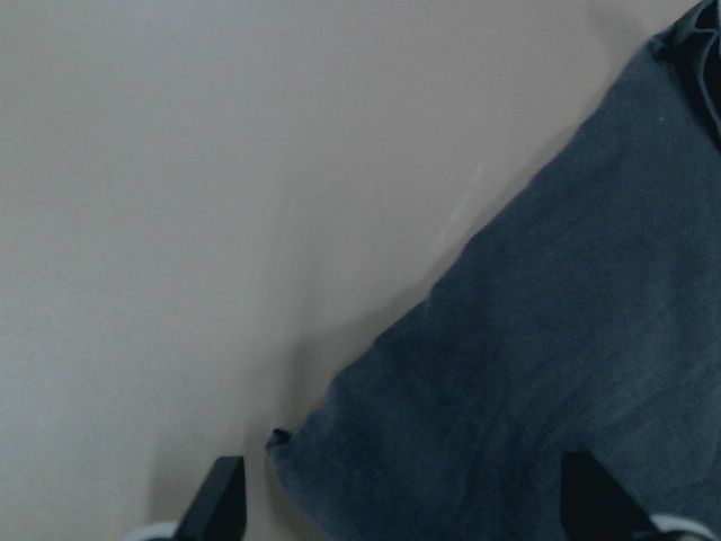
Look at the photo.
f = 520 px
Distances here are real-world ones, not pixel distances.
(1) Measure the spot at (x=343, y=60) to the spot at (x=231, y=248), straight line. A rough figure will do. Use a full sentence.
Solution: The distance of the spot at (x=343, y=60) from the spot at (x=231, y=248) is about 10 cm.
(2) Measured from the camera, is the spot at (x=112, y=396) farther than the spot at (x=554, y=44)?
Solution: No.
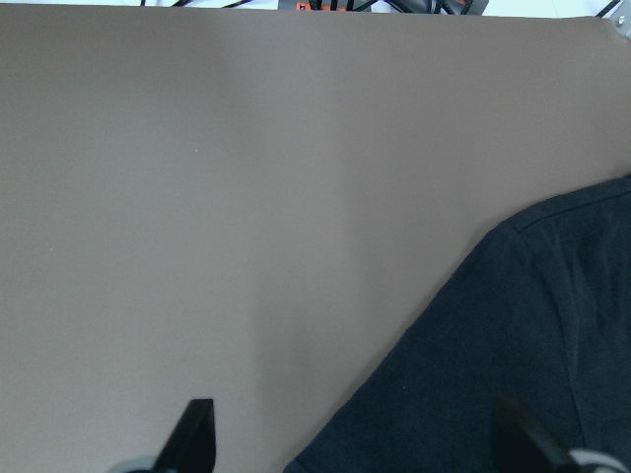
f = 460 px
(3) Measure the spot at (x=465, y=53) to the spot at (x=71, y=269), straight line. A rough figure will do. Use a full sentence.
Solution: The distance of the spot at (x=465, y=53) from the spot at (x=71, y=269) is about 36 cm.
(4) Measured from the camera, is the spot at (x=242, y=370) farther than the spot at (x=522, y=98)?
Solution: No.
